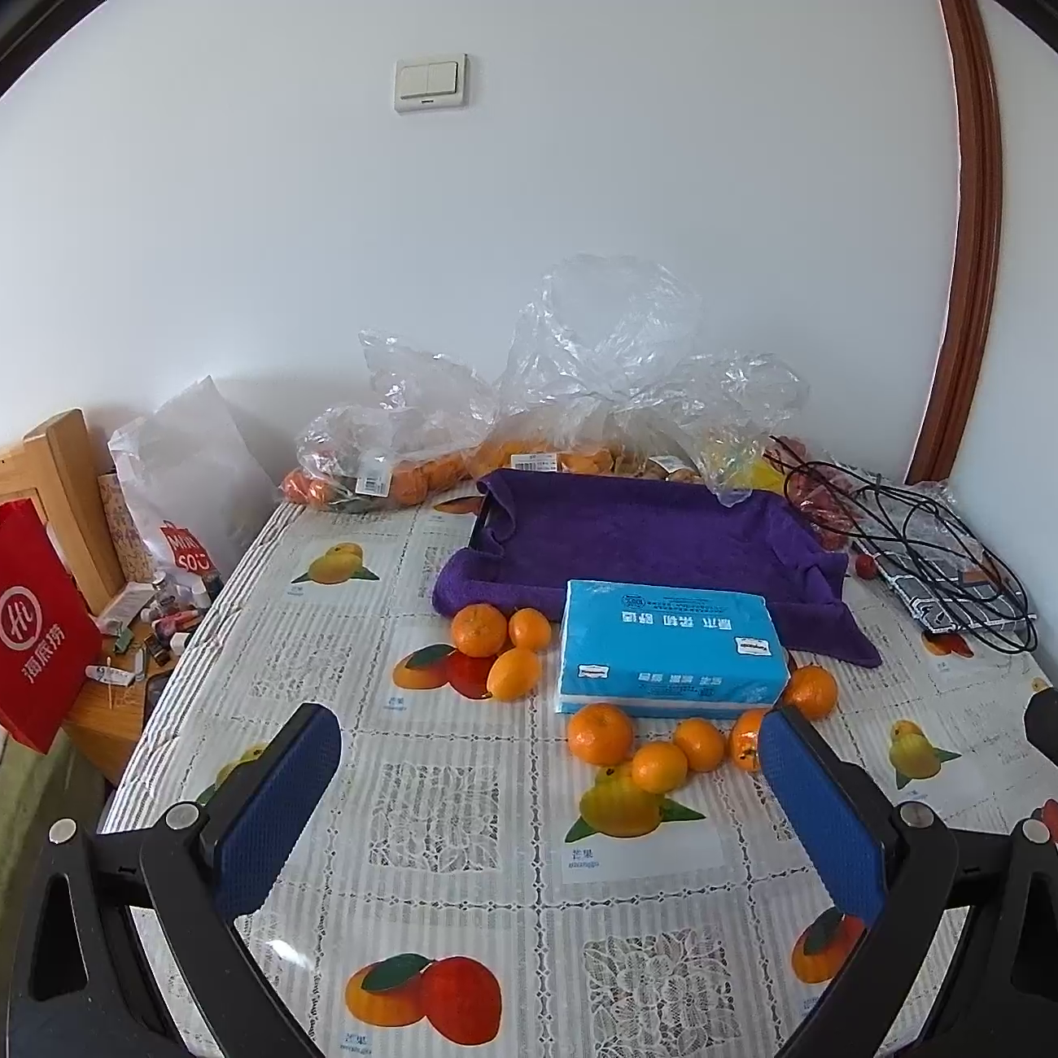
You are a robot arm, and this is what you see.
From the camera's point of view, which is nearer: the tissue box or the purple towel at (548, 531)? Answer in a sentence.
Of the tissue box and the purple towel at (548, 531), nearest the camera position is the tissue box.

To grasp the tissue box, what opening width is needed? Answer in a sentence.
The real width of the tissue box is roughly 93 mm.

